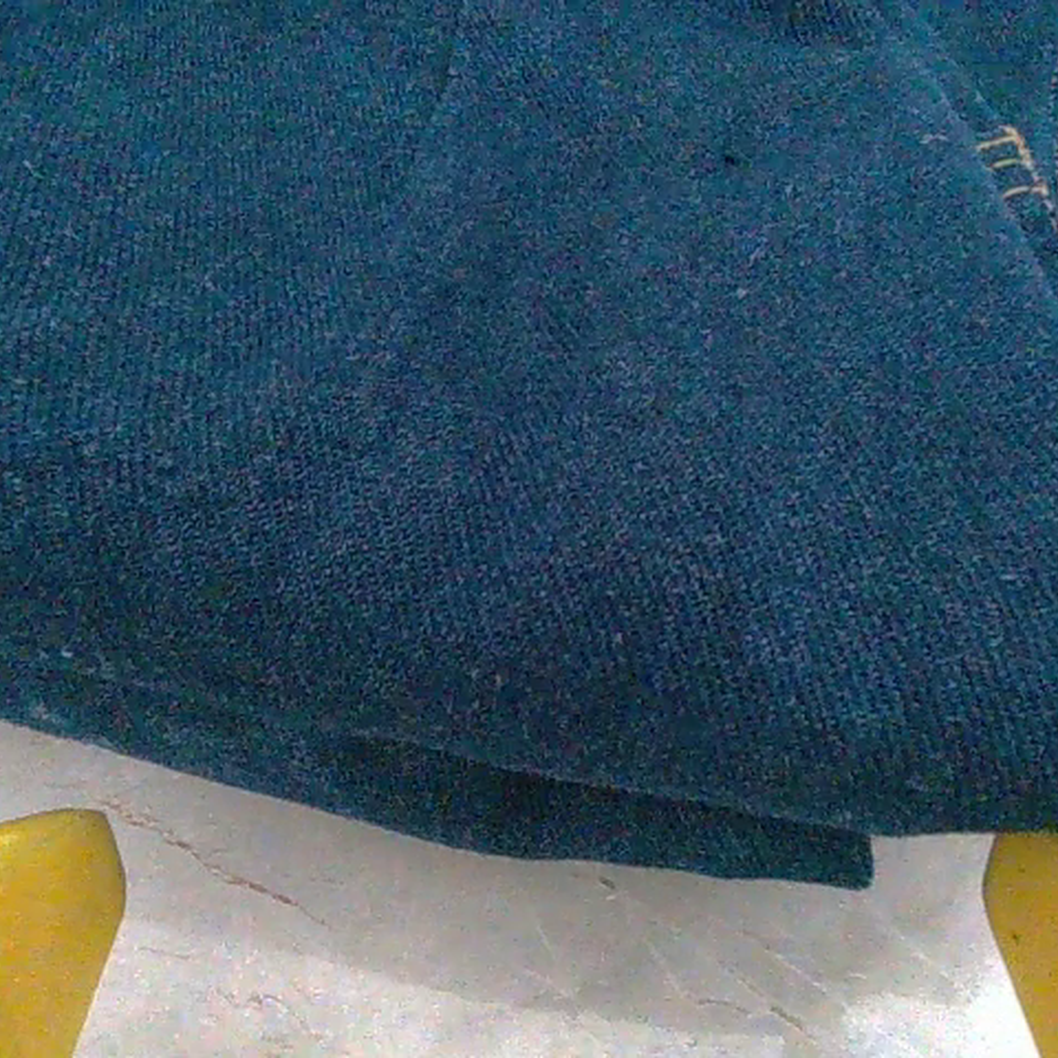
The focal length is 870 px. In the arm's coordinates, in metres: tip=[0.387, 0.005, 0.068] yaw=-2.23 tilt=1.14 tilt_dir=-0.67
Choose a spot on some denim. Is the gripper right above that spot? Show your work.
Denim: at (638, 430)
Spot straight below the gripper: (550, 971)
Error right in the image ≈ 0.010 m
Error up in the image ≈ 0.046 m
Image right, in the arm's axes = (cos(yaw), sin(yaw)) = (cos(-2.23), sin(-2.23)) = (-0.612, -0.790)
Image up, in the arm's axes = (-sin(yaw), cos(yaw)) = (0.790, -0.612)
Move = error right · image right + error up · image up = 0.010 · (-0.612, -0.790) + 0.046 · (0.790, -0.612) = (0.030, -0.036) m
Goal = tip + move = (0.387, 0.005) + (0.030, -0.036) = (0.417, -0.031) m
Distance to move = √(0.030² + (-0.036)²) = 0.047 m
Lined up (within 0.02 m)? 0.047 ≥ 0.02, so no
